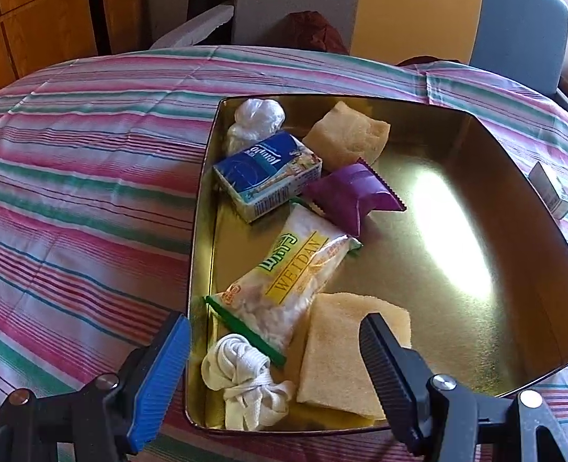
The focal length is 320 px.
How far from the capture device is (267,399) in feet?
0.468

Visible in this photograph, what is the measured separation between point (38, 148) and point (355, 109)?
389 millimetres

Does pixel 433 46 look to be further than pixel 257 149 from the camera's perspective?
Yes

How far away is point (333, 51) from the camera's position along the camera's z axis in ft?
2.541

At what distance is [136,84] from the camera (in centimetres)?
41.6

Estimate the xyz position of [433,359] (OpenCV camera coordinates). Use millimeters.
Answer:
(100, 85, 187)

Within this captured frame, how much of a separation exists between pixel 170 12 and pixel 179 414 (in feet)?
4.767

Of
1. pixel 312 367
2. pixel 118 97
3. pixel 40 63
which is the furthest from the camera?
pixel 40 63

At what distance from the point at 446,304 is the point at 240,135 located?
220mm

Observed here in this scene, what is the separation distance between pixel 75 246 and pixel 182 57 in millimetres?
387

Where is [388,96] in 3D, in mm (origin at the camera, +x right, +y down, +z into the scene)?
(150, -190, 411)

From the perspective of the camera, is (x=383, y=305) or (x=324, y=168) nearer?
(x=383, y=305)

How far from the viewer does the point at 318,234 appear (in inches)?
8.32

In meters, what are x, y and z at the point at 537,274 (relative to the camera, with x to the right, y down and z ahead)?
(0.223, 0.038, 0.216)

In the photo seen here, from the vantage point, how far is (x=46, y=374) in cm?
15.7

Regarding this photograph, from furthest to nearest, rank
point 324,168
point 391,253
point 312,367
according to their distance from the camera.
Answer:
point 324,168 → point 391,253 → point 312,367

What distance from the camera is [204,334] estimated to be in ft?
0.585

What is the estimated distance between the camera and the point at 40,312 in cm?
18.6

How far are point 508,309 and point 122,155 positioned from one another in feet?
1.287

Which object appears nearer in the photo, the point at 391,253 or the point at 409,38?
the point at 391,253

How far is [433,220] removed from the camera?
26.6cm

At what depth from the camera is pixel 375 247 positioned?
0.244m

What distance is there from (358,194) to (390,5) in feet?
2.831
